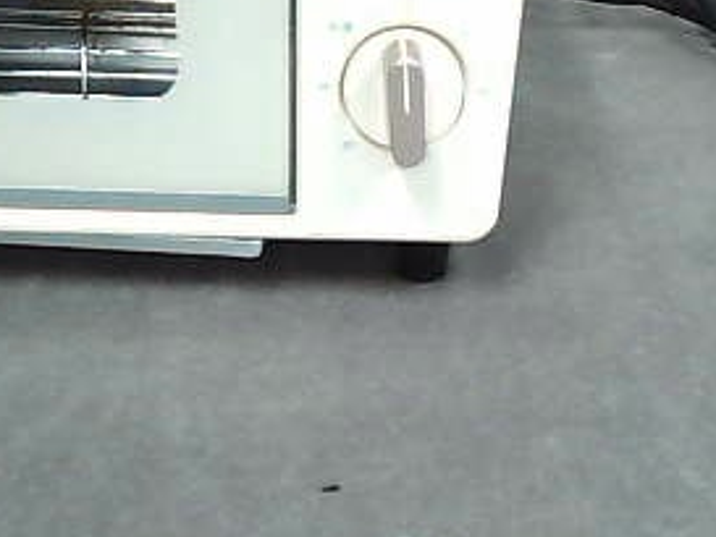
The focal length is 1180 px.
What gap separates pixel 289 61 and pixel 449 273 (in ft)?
0.34

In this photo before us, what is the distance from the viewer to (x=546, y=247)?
16.97 inches

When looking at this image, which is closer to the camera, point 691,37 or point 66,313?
point 66,313

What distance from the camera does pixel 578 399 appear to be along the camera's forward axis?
351 mm

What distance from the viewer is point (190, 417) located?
0.34 meters

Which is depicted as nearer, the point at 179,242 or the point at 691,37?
the point at 179,242

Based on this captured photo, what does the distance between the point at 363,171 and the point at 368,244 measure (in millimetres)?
67

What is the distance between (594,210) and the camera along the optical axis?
1.503 feet

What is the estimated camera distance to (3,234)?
37.9cm

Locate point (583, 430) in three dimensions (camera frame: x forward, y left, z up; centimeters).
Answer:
(33.9, -6.6, -4.7)

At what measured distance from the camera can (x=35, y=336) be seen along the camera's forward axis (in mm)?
367

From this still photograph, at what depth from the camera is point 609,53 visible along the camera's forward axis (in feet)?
1.99

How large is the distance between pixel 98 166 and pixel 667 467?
0.19m

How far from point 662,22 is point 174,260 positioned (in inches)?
14.26

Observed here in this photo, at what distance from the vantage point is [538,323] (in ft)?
1.27

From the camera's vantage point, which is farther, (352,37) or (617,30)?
(617,30)

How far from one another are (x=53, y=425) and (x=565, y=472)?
143 millimetres

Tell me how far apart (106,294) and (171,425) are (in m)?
0.07

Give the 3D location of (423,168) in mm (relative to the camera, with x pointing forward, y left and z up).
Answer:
(361, -20, 30)

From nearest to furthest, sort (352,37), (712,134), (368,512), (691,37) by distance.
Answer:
(368,512) < (352,37) < (712,134) < (691,37)

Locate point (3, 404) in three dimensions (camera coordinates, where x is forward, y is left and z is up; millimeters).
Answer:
(337, 100, -39)

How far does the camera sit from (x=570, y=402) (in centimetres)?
35.0

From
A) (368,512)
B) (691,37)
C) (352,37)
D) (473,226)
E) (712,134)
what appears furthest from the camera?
(691,37)
